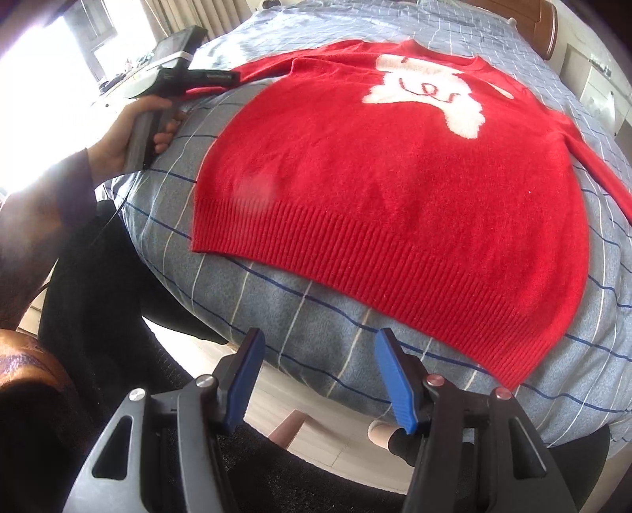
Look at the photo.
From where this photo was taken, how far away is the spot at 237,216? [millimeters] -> Around 185 millimeters.
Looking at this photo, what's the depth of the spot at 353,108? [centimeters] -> Around 17.6 centimeters.
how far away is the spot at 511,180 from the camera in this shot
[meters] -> Around 0.131 meters.
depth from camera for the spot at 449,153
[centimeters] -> Around 14.5 centimeters.
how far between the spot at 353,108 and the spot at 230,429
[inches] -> Around 9.1 inches.
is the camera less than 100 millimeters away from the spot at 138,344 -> No.
